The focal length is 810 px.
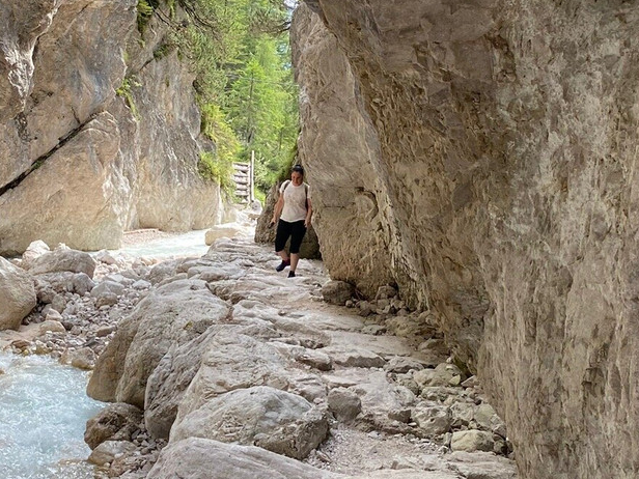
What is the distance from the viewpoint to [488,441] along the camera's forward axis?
4506 millimetres

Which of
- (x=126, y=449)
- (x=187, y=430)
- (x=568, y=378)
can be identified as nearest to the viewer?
(x=568, y=378)

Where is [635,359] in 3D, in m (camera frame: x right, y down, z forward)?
(0.78, 0.30, 2.13)

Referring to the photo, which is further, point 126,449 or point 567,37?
point 126,449

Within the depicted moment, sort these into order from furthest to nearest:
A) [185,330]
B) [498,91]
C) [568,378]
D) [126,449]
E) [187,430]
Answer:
[185,330] > [126,449] > [187,430] > [498,91] > [568,378]

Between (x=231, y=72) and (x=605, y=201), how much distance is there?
29509 millimetres

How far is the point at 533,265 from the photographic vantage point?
294cm

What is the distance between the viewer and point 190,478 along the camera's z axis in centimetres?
376

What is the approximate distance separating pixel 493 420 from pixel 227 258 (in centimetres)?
659

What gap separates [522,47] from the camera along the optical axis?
9.80 ft

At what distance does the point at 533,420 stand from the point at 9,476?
12.4 feet

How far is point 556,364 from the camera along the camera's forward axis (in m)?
2.71

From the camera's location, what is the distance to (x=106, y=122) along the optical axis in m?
17.6

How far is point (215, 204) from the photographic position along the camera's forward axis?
25.2 m

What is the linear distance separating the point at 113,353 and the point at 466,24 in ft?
15.2

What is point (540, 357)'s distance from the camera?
282 centimetres

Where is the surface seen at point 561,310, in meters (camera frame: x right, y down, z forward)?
(0.77, 0.23, 2.72)

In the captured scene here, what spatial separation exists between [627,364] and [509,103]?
1.22m

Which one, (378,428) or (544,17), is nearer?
(544,17)

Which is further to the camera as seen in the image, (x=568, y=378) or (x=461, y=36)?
(x=461, y=36)

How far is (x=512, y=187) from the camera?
121 inches

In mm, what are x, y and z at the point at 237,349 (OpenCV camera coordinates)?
(-556, 736, 5418)

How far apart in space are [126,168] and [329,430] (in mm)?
16103
